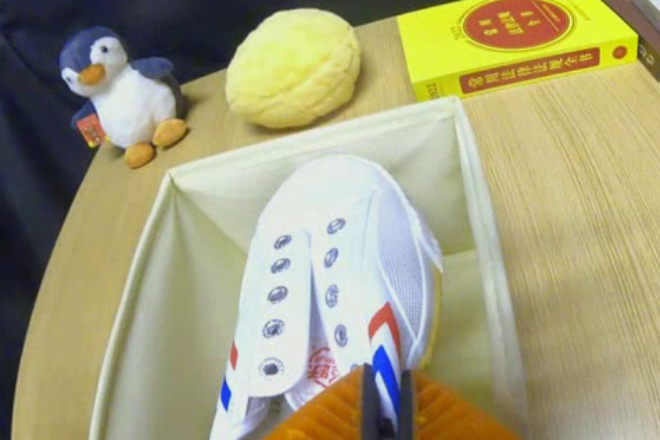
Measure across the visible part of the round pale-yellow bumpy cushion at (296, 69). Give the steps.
Physical span ≈ 15.2 cm
Edge pixels: (226, 69), (361, 69)
Apparent span = 361 − 226 = 135 px
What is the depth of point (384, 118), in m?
0.236
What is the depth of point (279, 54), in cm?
45.5
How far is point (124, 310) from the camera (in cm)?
20.5
